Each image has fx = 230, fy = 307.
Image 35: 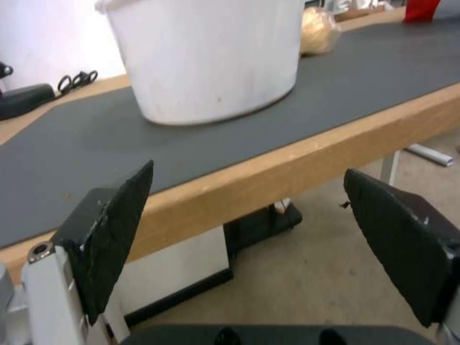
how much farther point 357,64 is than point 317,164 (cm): 15
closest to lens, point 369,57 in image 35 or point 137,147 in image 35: point 137,147 in image 35
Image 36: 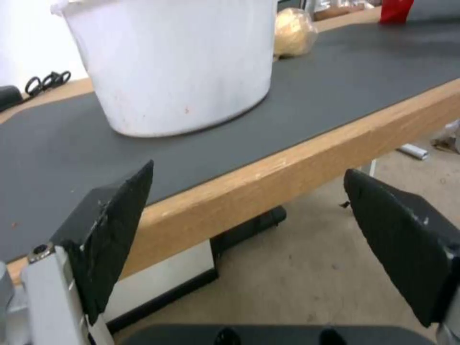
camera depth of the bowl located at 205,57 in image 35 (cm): 19
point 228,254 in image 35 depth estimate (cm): 113
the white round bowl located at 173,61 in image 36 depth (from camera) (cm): 18
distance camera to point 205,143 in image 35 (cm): 19
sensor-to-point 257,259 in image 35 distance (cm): 115
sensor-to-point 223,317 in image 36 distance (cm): 94
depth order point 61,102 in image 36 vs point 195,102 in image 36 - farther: point 61,102 in image 36
